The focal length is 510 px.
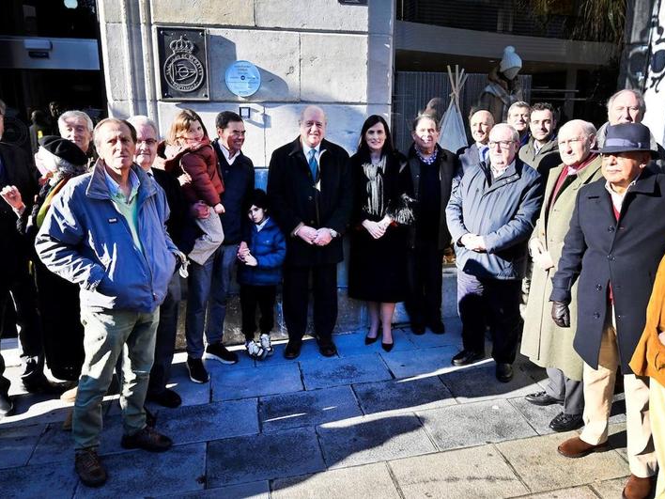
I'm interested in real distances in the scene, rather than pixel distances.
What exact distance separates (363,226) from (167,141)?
1.79 meters

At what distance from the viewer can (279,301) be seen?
497cm

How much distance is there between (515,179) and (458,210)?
1.90ft

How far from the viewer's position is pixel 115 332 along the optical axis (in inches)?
114

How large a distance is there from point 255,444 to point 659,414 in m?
2.30

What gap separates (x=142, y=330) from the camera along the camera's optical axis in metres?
3.12

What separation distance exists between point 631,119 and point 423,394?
104 inches

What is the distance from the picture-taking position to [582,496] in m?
2.82

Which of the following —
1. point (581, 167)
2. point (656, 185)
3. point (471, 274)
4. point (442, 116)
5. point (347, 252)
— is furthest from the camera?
point (442, 116)

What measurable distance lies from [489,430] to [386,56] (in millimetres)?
3501

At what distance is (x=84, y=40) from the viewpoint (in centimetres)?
481

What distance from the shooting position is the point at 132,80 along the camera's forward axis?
14.7ft

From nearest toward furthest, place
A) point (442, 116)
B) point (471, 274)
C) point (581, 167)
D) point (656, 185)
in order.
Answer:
point (656, 185) < point (581, 167) < point (471, 274) < point (442, 116)

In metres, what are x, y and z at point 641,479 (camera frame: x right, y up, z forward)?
(1.69, -1.26, 2.80)

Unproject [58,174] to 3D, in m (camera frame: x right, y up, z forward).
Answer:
(-1.70, 0.47, 3.13)

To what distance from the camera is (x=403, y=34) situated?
22.7ft

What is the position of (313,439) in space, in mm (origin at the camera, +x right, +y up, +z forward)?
(-129, -1259, 3366)

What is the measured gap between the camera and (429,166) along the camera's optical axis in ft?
15.4

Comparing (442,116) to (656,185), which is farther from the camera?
(442,116)

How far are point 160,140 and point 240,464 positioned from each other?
2922 mm

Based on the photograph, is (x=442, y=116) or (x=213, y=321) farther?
(x=442, y=116)

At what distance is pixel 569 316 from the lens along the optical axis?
320cm

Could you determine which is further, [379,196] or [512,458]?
[379,196]
